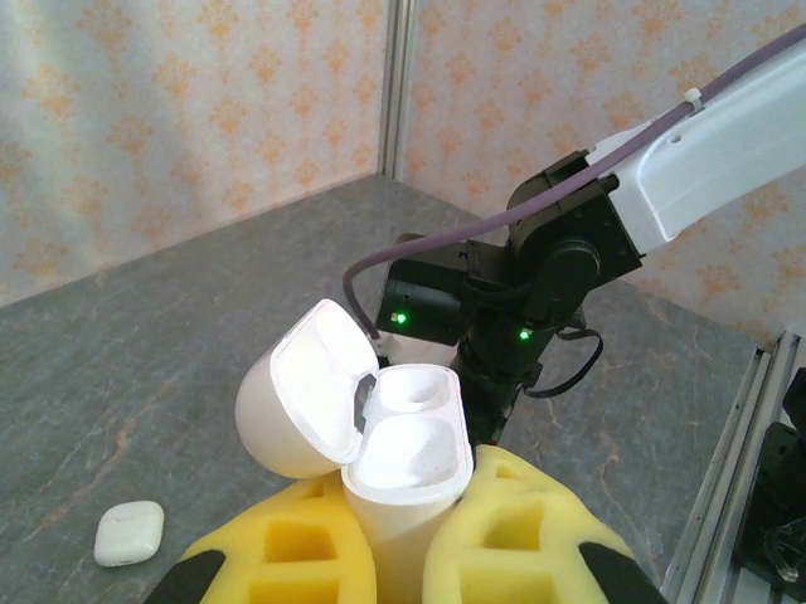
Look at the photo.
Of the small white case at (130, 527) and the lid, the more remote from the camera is the small white case.
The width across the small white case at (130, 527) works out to 1.8 inches.
